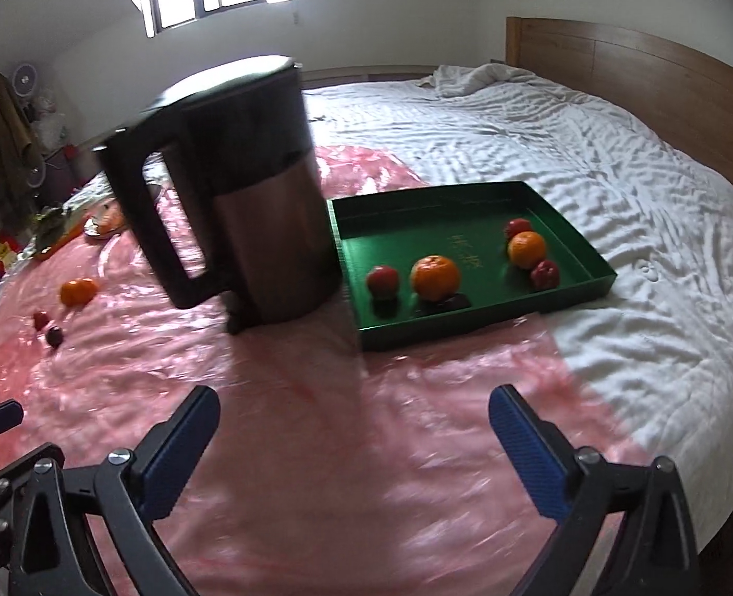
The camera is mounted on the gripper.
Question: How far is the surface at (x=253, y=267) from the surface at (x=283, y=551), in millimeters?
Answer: 220 mm

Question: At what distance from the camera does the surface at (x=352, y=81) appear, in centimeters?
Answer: 170.7 cm

